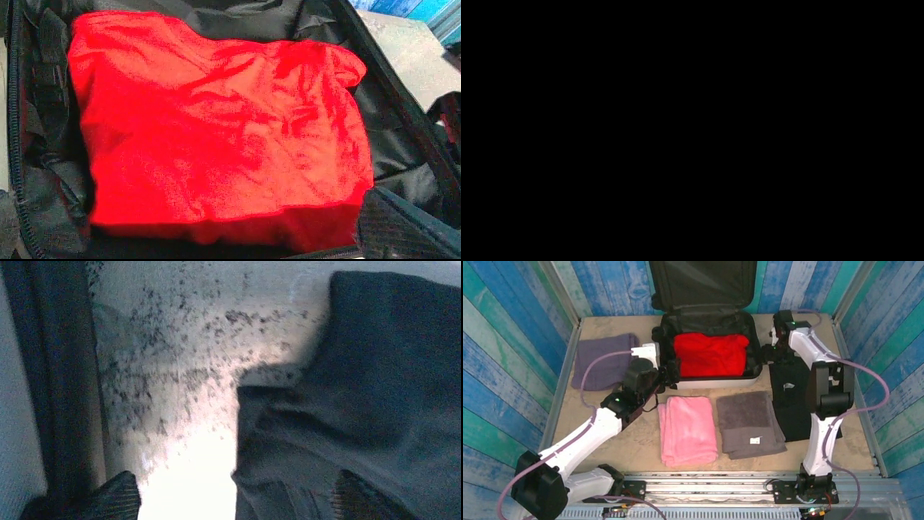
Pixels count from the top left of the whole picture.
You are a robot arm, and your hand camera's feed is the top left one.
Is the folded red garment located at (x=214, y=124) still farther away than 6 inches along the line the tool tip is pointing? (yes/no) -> Yes.
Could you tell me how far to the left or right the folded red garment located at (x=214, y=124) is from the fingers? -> Probably 2.3 centimetres to the right.
